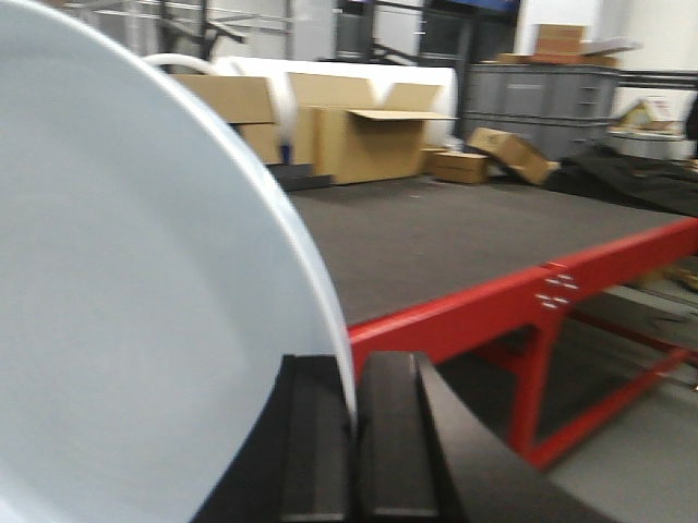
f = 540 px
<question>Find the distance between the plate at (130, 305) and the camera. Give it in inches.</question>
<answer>~5.8 in</answer>
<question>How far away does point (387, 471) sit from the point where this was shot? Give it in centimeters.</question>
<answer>~7.9 cm</answer>
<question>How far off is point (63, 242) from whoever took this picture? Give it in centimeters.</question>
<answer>~14.6 cm</answer>
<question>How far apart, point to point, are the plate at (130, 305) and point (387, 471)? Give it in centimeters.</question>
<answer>~9.6 cm</answer>
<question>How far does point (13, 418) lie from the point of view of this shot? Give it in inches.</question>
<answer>~6.2 in</answer>
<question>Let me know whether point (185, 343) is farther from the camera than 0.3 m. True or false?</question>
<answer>false</answer>
